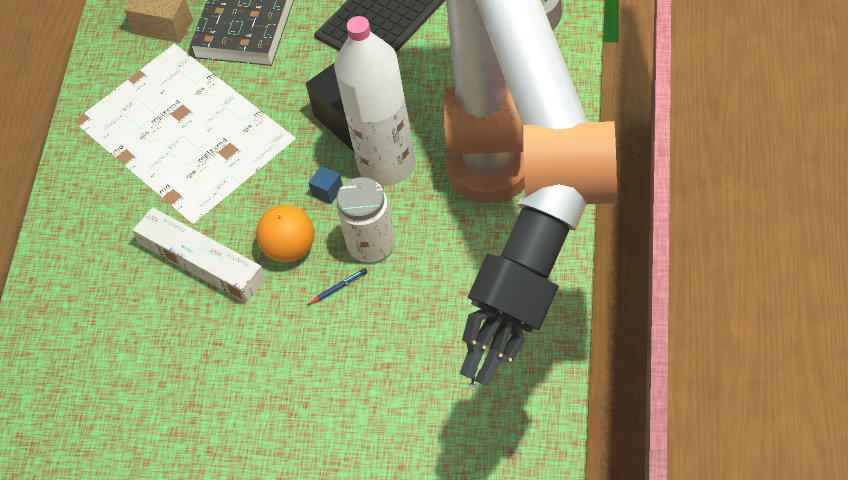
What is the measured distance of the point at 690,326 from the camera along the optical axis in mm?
2820

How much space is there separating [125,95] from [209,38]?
161mm

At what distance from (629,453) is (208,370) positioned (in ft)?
2.846

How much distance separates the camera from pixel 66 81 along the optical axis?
248.8cm

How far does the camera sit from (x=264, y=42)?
2.447 metres

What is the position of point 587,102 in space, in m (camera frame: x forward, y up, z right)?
(2.354, 0.209, 0.249)

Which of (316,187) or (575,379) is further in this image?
(316,187)

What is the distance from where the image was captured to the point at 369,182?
7.090 ft

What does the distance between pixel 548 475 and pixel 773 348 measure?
89.6 cm

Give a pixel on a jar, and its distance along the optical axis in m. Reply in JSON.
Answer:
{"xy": [365, 219], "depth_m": 2.142}

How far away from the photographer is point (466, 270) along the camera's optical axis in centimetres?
220.9

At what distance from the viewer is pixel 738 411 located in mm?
2717

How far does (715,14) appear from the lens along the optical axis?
3.223 m

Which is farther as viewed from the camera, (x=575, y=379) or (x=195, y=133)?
(x=195, y=133)

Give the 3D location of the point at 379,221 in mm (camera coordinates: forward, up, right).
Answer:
(2157, 26, -62)

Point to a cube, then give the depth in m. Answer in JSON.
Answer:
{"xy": [325, 184], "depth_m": 2.277}

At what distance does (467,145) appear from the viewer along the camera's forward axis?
2177mm

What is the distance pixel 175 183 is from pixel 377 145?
339mm

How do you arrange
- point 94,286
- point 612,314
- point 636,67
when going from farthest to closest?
point 636,67 > point 612,314 > point 94,286
